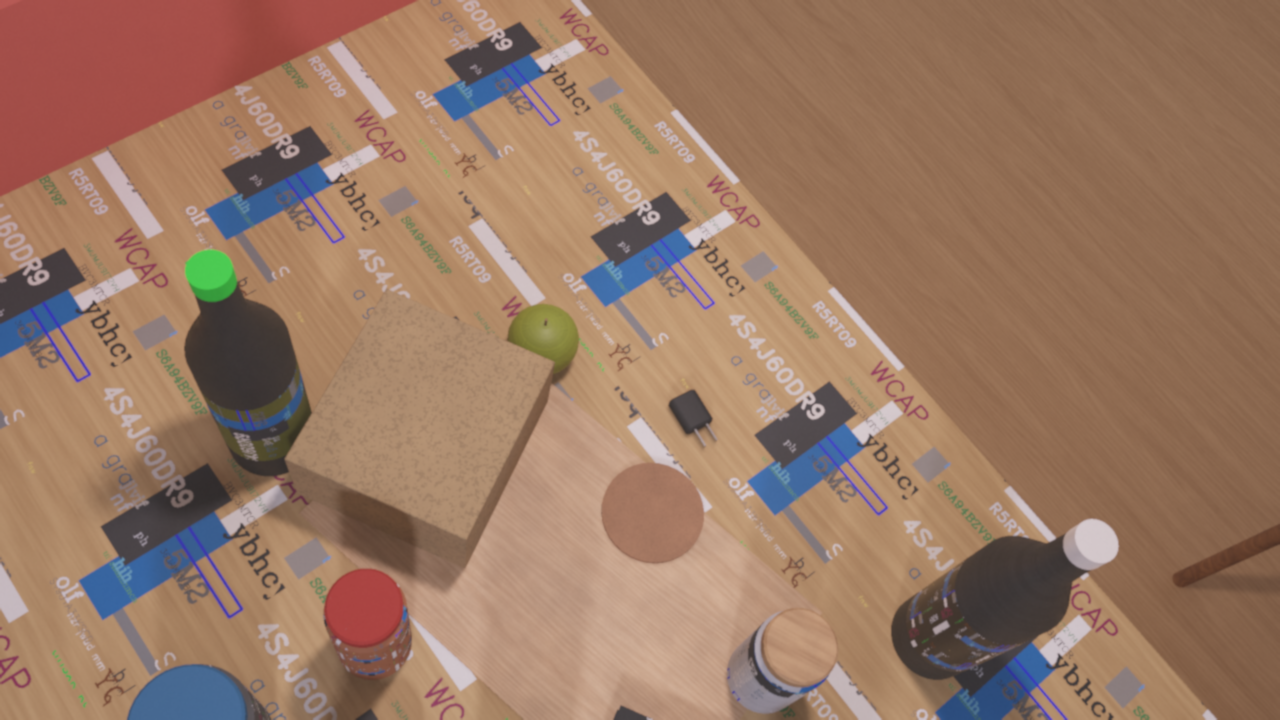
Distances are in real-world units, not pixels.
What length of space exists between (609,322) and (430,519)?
292mm

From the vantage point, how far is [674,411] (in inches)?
43.14

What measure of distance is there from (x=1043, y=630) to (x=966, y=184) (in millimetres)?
1661

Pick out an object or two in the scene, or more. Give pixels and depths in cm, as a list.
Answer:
- jar (368, 623): 85.3 cm
- box (421, 427): 97.1 cm

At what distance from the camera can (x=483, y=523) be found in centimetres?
100.3

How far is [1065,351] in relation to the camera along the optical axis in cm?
225.4

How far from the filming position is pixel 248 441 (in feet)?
3.12

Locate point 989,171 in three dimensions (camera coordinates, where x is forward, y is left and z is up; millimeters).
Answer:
(2412, -716, 386)

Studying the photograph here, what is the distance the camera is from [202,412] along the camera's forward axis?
104.3 centimetres

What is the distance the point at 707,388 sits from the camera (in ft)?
3.68

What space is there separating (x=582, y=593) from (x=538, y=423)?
0.16m

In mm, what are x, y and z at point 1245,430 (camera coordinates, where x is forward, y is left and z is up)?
(2236, -1149, -134)

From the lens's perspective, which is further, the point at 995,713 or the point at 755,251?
the point at 755,251

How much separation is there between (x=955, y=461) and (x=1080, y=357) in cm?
125.3

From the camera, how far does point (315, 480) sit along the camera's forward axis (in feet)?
3.16

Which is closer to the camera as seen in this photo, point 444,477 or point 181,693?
point 181,693

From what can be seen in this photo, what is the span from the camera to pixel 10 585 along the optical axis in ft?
3.15

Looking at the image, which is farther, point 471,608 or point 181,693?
point 471,608
